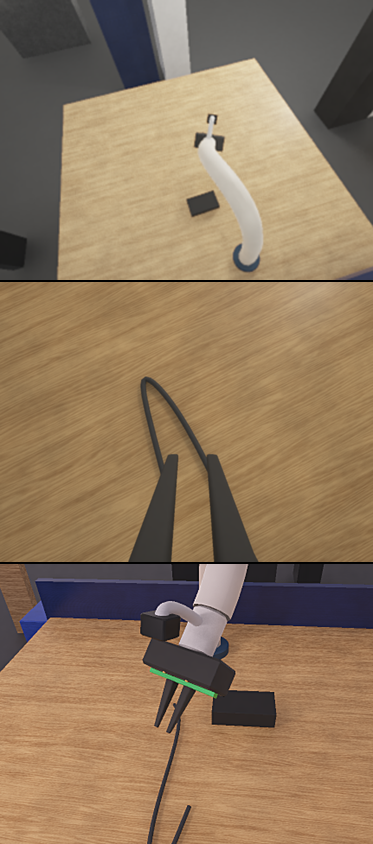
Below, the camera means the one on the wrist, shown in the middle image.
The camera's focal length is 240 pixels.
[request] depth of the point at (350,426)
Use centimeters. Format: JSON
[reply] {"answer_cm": 26.9}
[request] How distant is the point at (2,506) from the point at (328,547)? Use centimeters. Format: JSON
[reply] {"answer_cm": 34.3}
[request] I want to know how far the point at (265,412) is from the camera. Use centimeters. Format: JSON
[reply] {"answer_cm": 27.8}
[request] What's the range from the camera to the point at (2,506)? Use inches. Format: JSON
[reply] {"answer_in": 10.4}
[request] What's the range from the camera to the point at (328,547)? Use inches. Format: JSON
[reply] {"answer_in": 9.4}
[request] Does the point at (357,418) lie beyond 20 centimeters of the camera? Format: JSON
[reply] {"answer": true}
